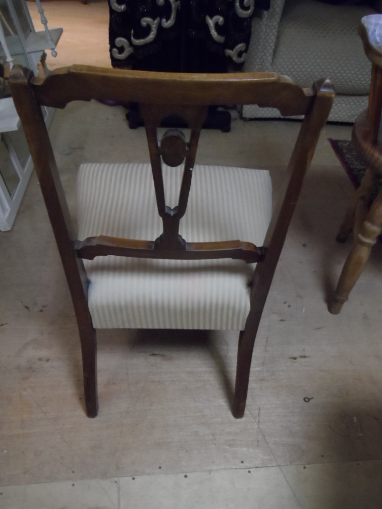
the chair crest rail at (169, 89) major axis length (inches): 18.0
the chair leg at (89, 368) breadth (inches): 1.3
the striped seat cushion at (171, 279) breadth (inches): 15.8
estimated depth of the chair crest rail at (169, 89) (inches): 31.9
